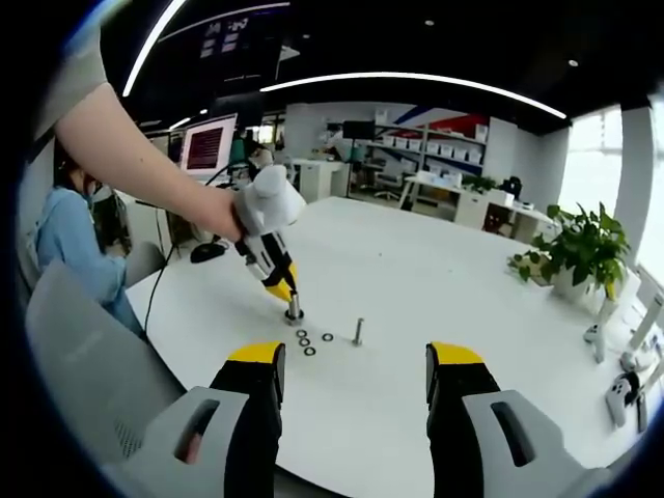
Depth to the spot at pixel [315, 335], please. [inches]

13.8 in

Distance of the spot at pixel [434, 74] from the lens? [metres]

2.613 m

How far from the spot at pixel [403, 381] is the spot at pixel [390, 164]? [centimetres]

532.9 cm

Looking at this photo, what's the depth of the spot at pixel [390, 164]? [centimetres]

501.8 cm

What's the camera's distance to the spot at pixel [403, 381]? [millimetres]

278 mm

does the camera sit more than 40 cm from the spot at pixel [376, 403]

no

